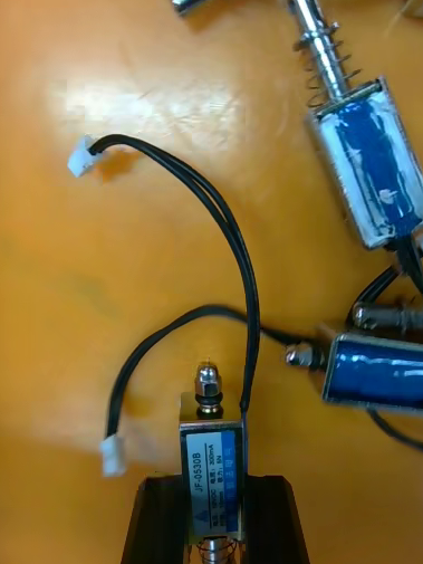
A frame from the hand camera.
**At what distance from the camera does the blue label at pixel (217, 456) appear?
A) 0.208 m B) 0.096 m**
B)

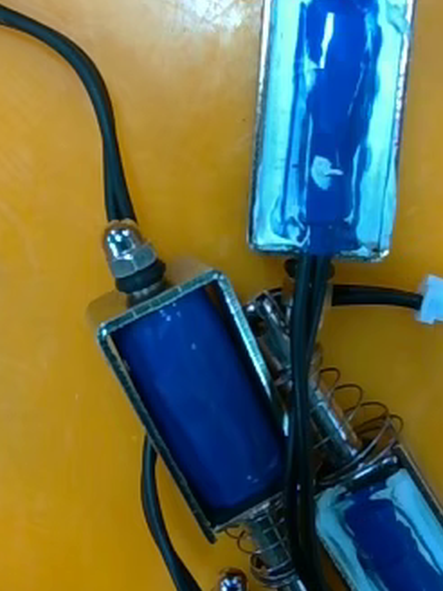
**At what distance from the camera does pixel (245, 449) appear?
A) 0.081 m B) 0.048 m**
A)

